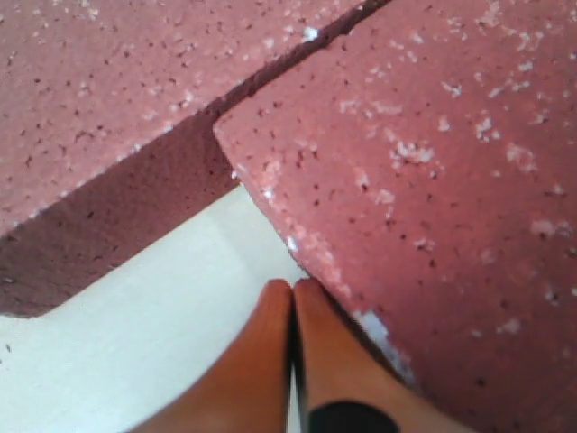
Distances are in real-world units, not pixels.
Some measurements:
What is the Euclidean distance between pixel [431, 153] and pixel [424, 33]?
0.033 m.
Tell me the distance from the viewpoint to pixel [431, 153].
0.104 m.
What's the depth to pixel [276, 327]?
0.089 m.
checking depth order, pixel [361, 354] or pixel [424, 33] nearer the camera?
Pixel [361, 354].
i need the depth for pixel [339, 32]
0.121 m.
How far into the scene is pixel [54, 299], counting from the camera?
0.143 m.
